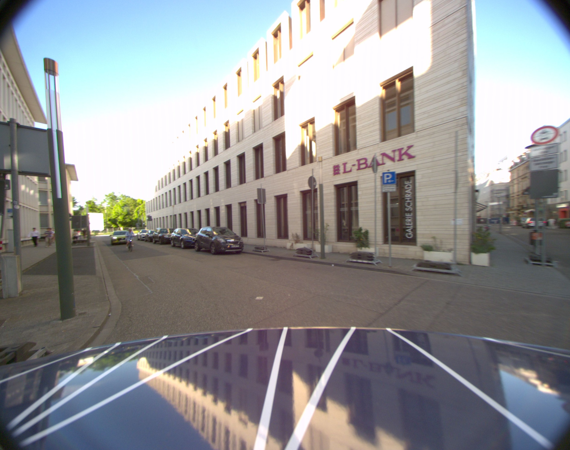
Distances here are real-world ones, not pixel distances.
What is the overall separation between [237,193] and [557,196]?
54816mm

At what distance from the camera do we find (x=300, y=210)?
12249 millimetres

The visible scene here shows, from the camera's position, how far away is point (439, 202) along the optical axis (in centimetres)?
728

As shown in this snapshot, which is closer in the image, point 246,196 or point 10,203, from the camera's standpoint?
point 10,203

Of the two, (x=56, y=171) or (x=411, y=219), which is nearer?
(x=56, y=171)

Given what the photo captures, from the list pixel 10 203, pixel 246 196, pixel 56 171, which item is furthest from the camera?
pixel 246 196

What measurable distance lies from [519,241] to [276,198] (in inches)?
773

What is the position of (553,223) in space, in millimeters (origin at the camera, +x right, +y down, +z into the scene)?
(47161, -614, 35326)

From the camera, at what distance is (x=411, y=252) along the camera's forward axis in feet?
26.1

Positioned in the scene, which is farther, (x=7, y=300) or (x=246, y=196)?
(x=246, y=196)

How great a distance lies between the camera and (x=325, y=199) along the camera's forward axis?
1086cm

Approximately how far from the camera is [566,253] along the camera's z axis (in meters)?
9.95

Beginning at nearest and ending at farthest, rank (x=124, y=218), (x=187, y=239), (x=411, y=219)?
(x=411, y=219) → (x=187, y=239) → (x=124, y=218)

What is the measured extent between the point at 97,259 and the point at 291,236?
11992 mm

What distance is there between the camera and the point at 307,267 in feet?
27.4

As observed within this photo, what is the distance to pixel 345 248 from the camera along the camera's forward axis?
10.1m

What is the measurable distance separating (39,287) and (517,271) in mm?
15117

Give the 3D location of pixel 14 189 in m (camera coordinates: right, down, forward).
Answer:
(-6.79, -0.93, 5.01)

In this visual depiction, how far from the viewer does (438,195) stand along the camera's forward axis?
23.9 ft

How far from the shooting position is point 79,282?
657 cm

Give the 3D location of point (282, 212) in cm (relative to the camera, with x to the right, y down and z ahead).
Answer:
(-28, -109, 1442)

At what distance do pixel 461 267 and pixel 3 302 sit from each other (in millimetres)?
12673

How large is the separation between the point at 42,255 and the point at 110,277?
11608 mm
